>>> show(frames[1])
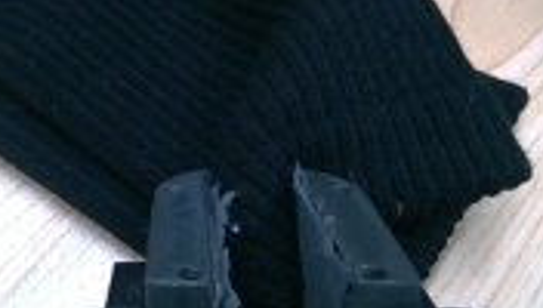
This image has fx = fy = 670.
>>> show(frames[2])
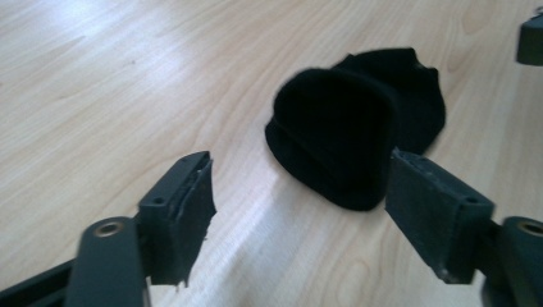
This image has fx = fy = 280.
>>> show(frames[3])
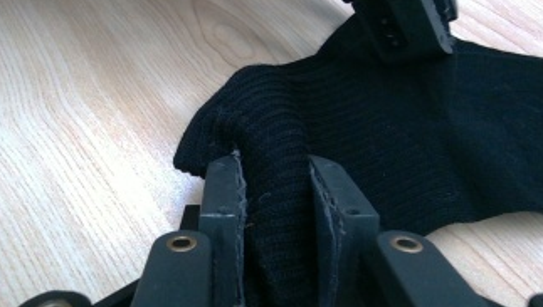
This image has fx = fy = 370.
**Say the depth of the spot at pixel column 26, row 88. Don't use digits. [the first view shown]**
One hundred eleven millimetres

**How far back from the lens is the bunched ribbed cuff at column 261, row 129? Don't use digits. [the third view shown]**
Ninety-four millimetres

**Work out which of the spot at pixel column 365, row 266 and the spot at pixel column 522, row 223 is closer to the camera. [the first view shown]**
The spot at pixel column 365, row 266

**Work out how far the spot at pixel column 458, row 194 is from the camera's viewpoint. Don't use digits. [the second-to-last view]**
Sixty-nine millimetres

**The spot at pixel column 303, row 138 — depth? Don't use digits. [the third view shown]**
Ninety-eight millimetres

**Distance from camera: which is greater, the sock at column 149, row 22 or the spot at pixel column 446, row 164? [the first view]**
The sock at column 149, row 22

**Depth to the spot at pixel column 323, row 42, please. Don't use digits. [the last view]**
One hundred seventy-five millimetres

